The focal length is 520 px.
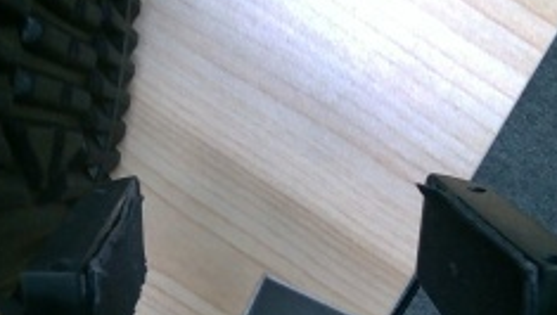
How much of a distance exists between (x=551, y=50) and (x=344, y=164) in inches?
32.66

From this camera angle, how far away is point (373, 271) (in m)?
0.168

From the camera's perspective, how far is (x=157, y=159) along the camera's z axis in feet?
0.524

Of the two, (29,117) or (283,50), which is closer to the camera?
(29,117)

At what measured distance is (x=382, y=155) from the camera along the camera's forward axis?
0.172 m

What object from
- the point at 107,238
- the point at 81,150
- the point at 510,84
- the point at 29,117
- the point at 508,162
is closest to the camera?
the point at 107,238

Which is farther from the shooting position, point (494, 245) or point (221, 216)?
point (221, 216)

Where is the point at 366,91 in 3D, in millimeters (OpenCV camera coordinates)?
(28, -22, 172)

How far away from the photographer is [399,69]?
175 millimetres

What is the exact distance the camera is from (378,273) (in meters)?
0.168

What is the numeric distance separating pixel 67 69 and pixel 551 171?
880mm

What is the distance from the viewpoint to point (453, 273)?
0.091 metres

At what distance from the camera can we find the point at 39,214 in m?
0.113

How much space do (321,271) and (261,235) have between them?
2.2 cm

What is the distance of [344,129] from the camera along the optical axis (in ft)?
0.559

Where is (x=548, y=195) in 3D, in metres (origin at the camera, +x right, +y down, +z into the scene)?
(0.429, 0.061, 0.850)

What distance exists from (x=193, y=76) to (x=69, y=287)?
0.108 meters

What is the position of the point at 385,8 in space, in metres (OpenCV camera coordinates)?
(0.035, -0.049, 0.176)

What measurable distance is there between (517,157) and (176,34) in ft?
2.618

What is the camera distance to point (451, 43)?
17.9 cm

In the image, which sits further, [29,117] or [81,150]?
[81,150]

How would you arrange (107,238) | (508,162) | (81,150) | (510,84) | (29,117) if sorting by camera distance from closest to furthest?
(107,238)
(29,117)
(81,150)
(510,84)
(508,162)

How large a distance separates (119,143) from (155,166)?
0.013 meters
